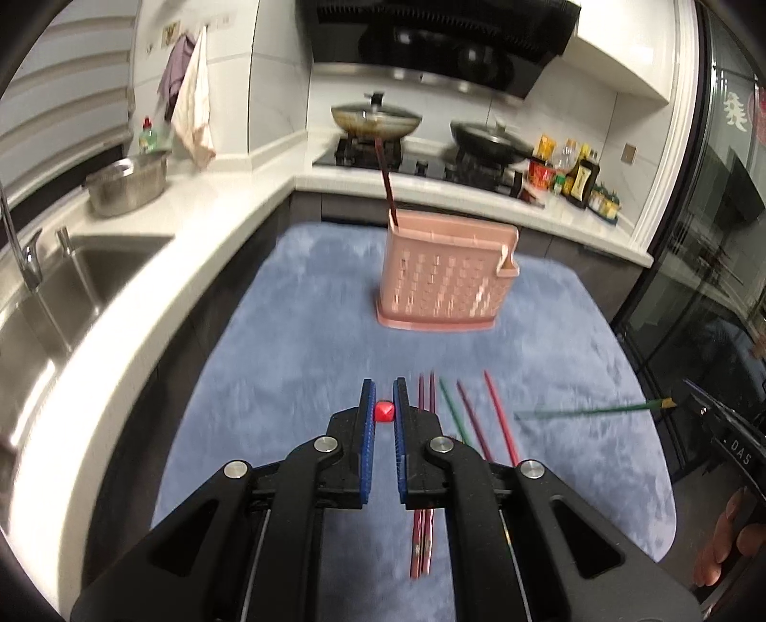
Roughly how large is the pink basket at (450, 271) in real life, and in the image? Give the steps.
True span ≈ 16.3 cm
Edges: (442, 330), (457, 217)
Span in the image = √((457 − 442)² + (330 − 217)²) = 114 px
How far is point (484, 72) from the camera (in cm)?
82.2
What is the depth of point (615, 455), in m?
0.28
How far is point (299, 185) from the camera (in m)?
0.73
